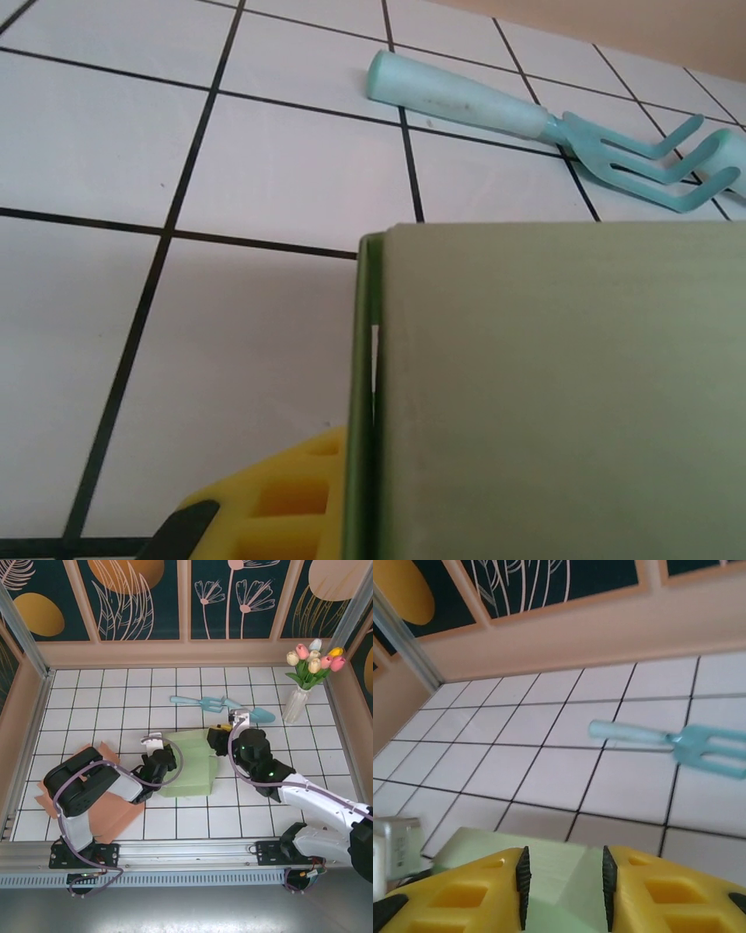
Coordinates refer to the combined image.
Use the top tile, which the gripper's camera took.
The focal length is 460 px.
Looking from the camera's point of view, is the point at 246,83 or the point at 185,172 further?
the point at 246,83

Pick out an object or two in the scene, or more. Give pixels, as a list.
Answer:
- green panel [560,397]

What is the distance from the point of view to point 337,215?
0.19 metres

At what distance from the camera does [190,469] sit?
11.9 centimetres

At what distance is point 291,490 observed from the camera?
0.07m

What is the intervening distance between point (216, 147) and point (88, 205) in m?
0.06

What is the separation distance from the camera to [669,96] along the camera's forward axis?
0.38m

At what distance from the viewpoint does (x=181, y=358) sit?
138 mm

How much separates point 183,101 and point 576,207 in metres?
0.20

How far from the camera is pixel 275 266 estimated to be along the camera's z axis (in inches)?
6.62

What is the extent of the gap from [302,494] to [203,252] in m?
0.11

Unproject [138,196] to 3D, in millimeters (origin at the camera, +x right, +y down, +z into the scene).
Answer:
(-88, -32, 173)

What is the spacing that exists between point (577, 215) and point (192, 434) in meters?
0.20

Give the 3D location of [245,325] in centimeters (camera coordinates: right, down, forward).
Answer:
(-4.1, 1.4, 15.0)

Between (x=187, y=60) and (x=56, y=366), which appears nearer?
(x=56, y=366)

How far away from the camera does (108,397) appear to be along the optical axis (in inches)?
4.95

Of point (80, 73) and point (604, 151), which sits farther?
point (604, 151)

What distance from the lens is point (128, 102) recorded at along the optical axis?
0.679 ft
